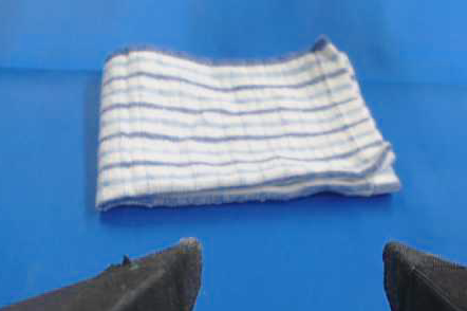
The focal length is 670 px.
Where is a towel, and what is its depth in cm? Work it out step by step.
Location: (198, 131)
Endpoints: (100, 130), (370, 115)
Size in pixels = sqrt((370 - 100)**2 + (130 - 115)**2) = 270 px
True size ~ 18.5 cm
Depth = focal length * true size / size in pixels = 670 * 18.5 / 270 = 45.9 cm
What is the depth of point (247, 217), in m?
0.418
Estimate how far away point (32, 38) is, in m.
0.535
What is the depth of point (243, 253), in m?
0.397
